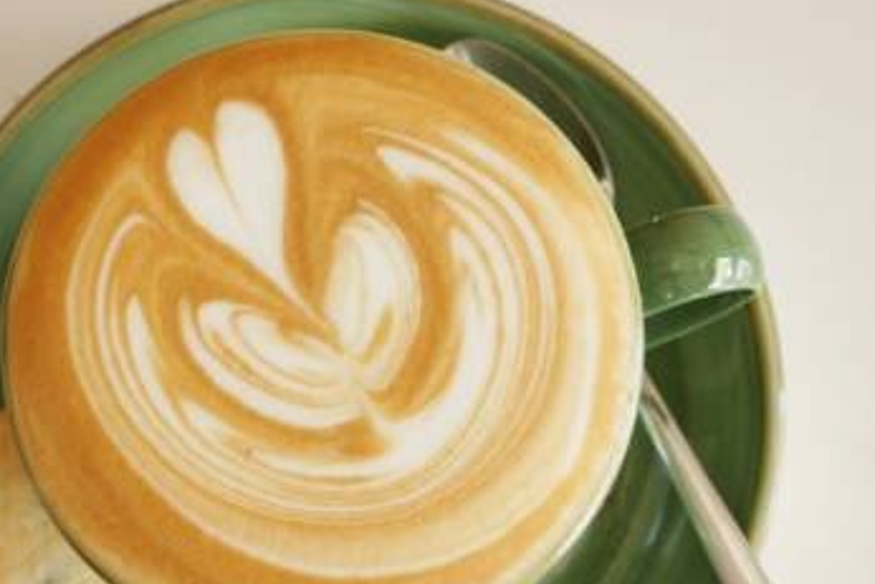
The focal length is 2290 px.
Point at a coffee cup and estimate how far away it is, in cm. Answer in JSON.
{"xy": [337, 342], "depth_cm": 35.9}
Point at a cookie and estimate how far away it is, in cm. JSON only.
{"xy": [18, 547], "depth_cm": 40.6}
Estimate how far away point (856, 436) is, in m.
0.441
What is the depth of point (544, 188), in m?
0.364
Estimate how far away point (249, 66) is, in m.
0.368
